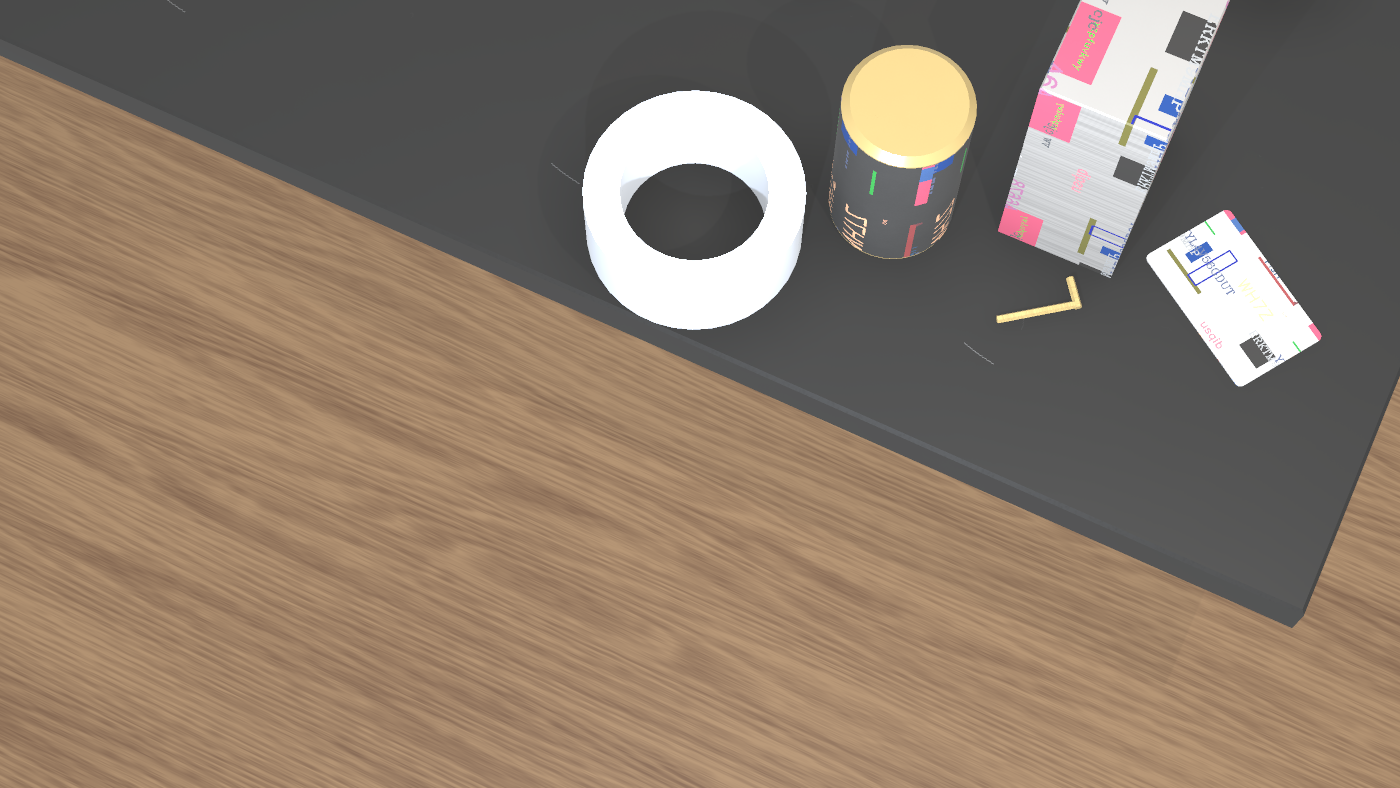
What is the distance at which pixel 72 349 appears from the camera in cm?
205.6

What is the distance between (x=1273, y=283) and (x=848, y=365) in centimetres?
22.8

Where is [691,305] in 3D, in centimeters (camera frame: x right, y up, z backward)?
(-0.4, 4.5, -125.8)

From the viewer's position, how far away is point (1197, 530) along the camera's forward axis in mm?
1255

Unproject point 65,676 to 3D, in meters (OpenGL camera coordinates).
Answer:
(-0.502, -0.224, -1.964)

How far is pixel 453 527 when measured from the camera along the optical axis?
200.6cm

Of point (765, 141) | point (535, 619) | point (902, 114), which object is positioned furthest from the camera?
point (535, 619)

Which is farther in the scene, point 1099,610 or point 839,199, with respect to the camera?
point 1099,610

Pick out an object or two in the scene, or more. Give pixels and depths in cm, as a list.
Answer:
- box [1106,124]: 115.4 cm
- can [900,150]: 119.1 cm

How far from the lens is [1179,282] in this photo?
129.9 centimetres

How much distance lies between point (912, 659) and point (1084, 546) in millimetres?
170

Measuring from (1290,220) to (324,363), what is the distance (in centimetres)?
97.0

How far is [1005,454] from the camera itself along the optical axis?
1.268 metres

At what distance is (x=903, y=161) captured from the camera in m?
1.191

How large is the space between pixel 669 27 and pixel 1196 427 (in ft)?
1.166

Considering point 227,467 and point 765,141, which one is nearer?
point 765,141

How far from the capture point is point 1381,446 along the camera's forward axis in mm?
2031

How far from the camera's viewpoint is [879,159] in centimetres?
119.3
